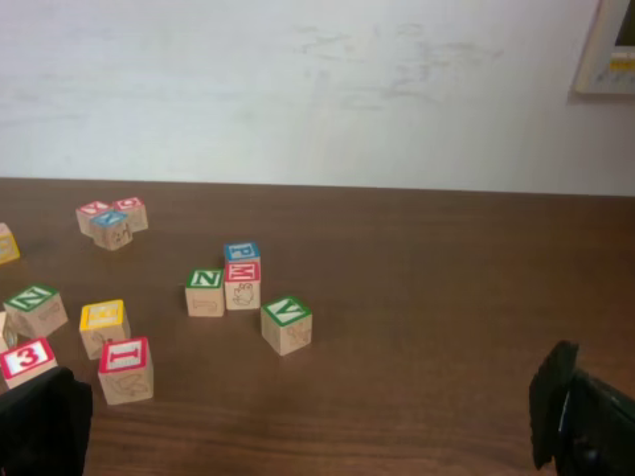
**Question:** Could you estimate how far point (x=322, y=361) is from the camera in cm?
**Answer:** The depth is 33.0 cm.

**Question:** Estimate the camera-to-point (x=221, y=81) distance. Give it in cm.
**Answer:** Around 54.9 cm.

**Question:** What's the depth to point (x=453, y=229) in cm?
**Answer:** It's about 52.7 cm away.

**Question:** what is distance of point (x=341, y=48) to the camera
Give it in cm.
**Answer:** I'd estimate 53.2 cm.

